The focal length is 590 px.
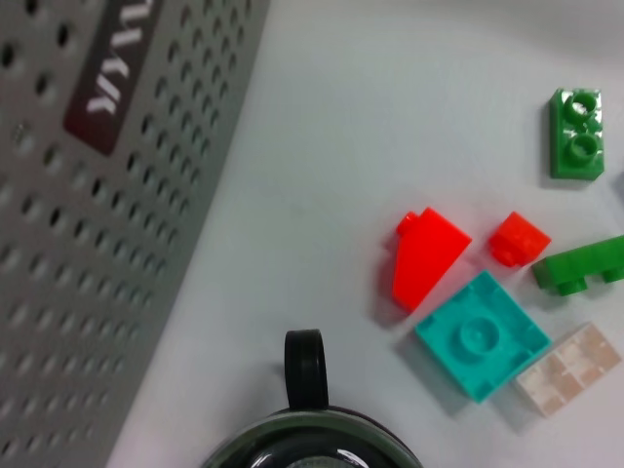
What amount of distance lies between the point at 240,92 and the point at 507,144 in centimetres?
10.1

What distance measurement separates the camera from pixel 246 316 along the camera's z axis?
0.720 ft

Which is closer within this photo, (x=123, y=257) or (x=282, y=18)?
(x=123, y=257)

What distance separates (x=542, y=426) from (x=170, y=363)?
131 millimetres

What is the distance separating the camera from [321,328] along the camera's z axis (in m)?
0.22

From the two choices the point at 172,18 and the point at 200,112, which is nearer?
the point at 172,18

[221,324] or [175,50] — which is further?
[221,324]

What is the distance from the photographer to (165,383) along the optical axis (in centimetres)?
21.7

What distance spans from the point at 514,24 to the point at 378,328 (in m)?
0.13

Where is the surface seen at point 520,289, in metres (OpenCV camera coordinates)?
(0.076, 0.018, 0.213)

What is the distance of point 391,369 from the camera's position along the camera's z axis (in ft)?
0.69

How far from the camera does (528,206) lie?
0.22 m

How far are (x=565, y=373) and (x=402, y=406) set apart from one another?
5.4 centimetres

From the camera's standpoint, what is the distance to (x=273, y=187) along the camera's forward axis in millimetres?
229

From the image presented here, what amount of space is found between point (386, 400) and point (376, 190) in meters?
0.08

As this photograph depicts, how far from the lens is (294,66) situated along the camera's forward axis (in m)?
0.24

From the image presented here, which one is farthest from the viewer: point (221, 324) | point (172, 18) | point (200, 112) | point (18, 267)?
point (221, 324)

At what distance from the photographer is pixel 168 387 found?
0.22 meters

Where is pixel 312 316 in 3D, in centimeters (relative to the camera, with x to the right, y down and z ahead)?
(0.2, 2.9, 21.7)

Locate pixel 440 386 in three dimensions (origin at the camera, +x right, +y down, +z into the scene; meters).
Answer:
(0.047, 0.052, 0.208)

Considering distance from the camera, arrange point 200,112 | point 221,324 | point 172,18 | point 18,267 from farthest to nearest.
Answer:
point 221,324
point 200,112
point 172,18
point 18,267

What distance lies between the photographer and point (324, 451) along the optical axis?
0.529 feet

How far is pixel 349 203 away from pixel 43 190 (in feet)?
0.43
